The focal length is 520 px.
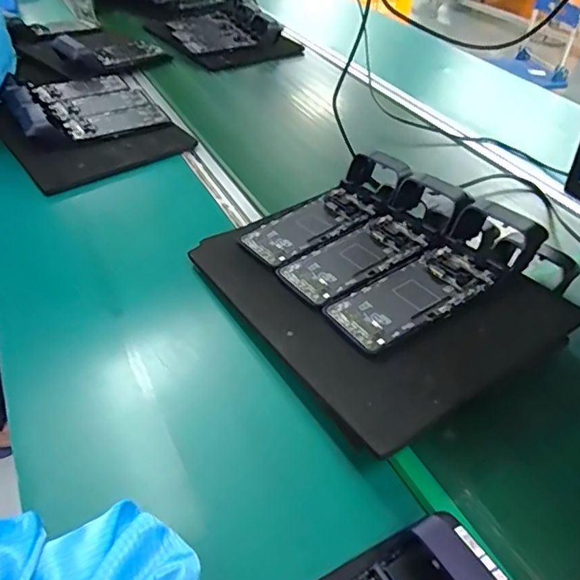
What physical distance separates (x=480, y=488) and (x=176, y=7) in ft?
4.53

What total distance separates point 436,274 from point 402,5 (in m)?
2.14

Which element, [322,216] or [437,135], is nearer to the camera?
[322,216]

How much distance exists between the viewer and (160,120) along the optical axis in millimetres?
853

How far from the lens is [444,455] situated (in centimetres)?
41.9

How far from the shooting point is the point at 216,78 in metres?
1.13

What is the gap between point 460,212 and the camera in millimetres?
543

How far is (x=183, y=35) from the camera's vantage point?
1.18 meters

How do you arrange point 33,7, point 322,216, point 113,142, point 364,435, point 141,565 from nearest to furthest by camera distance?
point 141,565 → point 364,435 → point 322,216 → point 113,142 → point 33,7

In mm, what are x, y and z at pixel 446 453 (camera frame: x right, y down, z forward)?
(127, 133, 421)

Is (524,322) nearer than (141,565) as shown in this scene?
No

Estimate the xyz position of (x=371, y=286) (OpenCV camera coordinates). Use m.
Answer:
(0.081, -0.003, 0.515)

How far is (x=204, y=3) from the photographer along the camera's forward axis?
4.608 feet

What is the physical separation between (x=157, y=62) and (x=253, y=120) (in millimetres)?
282

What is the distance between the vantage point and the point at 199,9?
1.39m

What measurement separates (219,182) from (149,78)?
352 millimetres

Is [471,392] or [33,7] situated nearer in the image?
[471,392]

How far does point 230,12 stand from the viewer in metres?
1.26

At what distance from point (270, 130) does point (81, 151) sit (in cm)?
63.3

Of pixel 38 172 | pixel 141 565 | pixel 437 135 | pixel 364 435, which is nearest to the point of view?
pixel 141 565

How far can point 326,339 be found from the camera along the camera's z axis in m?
0.47

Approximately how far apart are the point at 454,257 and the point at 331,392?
0.662 ft

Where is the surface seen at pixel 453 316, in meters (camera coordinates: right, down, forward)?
(0.149, 0.024, 0.473)
